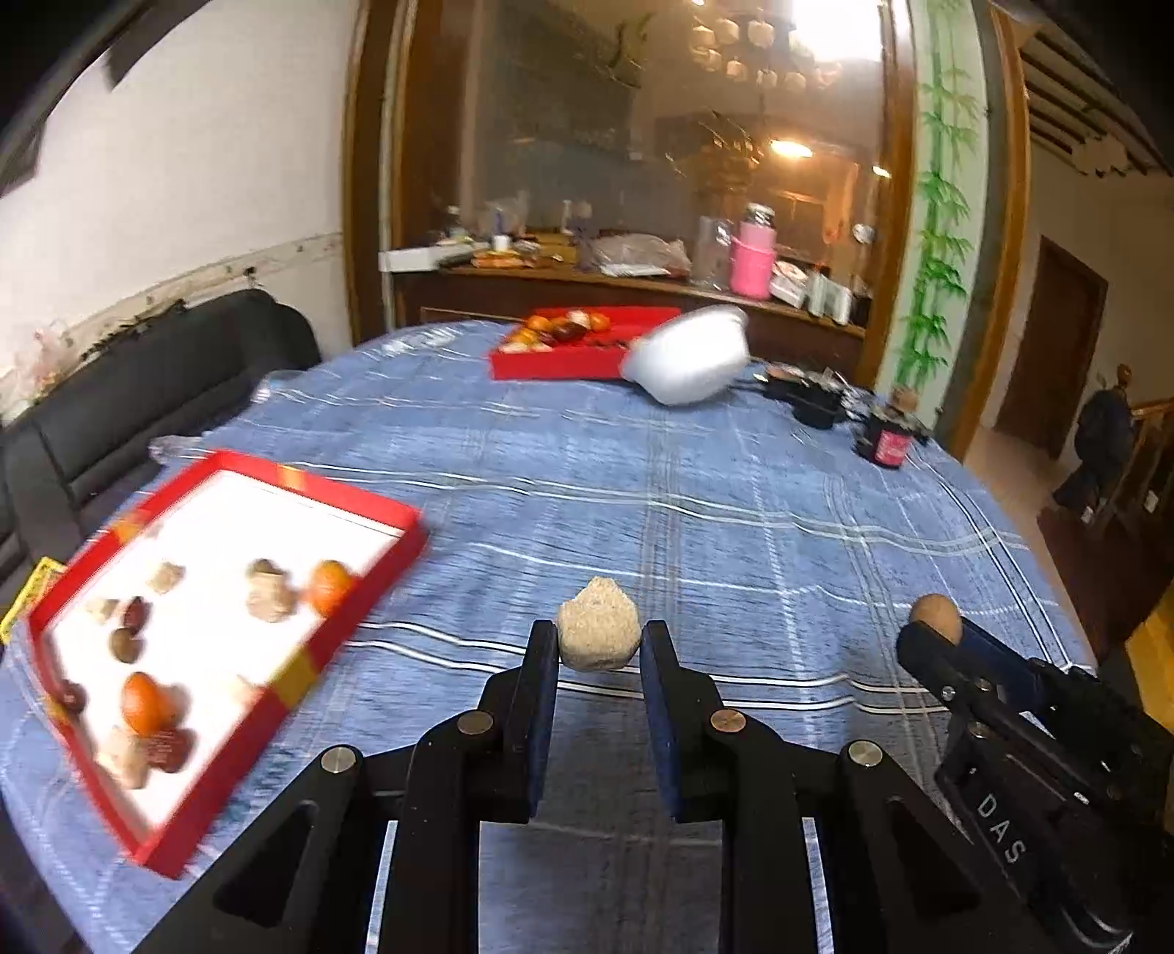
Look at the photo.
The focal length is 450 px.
Moving the blue plaid cloth seen at x=784, y=558 the least distance sideways to touch a side border, which border, right or left, would it touch?
Right

Looking at a transparency of this image from its reverse side, is the blue plaid cloth seen at x=784, y=558 to the right or left?
Left

